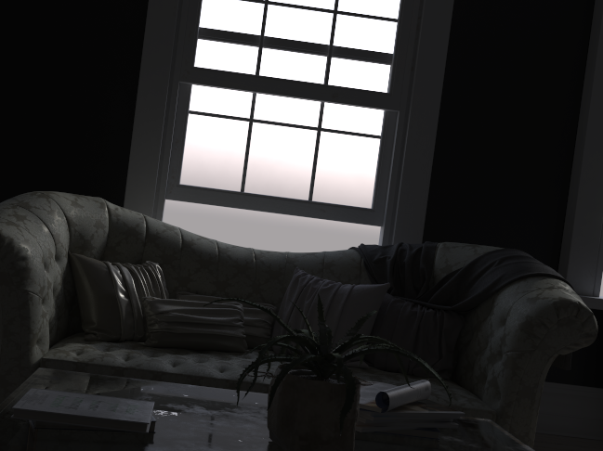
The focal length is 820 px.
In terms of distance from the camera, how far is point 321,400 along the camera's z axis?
6.05ft

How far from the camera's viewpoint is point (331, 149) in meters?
5.18

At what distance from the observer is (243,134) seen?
5.11m

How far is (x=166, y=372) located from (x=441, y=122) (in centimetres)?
266

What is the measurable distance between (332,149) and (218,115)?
0.74m

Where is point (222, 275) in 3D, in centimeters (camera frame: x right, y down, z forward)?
(-43, 27, 444)

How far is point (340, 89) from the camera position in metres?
5.10

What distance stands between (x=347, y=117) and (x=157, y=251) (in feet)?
5.11

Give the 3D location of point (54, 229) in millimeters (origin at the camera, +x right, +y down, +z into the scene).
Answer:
(-1181, 19, 3867)

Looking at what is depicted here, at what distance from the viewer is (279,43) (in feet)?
16.7

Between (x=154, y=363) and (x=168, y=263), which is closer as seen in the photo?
(x=154, y=363)

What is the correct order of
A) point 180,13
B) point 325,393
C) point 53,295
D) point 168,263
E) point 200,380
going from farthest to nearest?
point 180,13 → point 168,263 → point 53,295 → point 200,380 → point 325,393

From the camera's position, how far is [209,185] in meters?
5.09

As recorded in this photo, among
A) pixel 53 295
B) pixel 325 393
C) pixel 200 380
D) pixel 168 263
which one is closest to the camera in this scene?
pixel 325 393

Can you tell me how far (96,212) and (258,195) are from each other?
1.18 meters

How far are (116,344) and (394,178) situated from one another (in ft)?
7.05

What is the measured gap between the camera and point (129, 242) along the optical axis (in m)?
4.33

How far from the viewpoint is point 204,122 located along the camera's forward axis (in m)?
5.08

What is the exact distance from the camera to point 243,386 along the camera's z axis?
3.51m

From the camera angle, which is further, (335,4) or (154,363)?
(335,4)

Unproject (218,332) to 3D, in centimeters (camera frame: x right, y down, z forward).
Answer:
(-40, 52, 395)

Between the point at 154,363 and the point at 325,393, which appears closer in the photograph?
the point at 325,393

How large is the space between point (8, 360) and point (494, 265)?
93.3 inches
